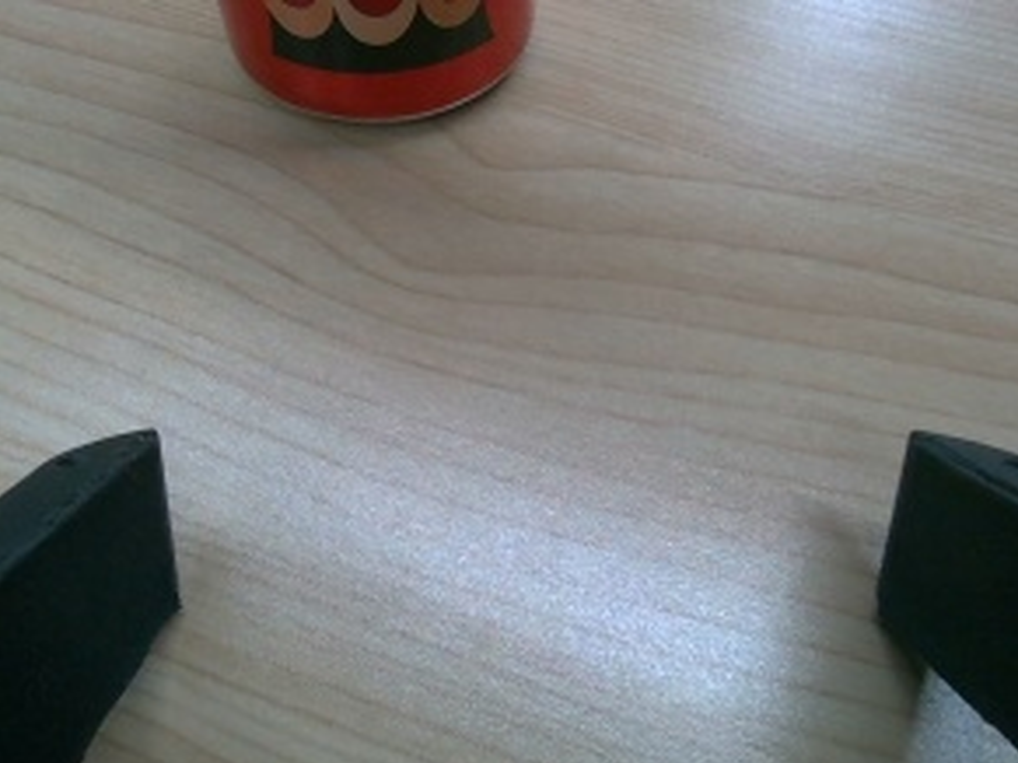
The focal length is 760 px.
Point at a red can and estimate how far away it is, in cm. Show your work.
Pixel: (358, 61)
Edge pixels: (239, 59), (515, 59)
Apparent span = 515 - 239 = 276 px
True span ~ 4.8 cm
Distance from the camera = focal length * true span / apparent span = 760 * 4.8 / 276 = 13.2 cm
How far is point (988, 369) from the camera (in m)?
0.114
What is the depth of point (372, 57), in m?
0.121
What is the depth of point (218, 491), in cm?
10.6
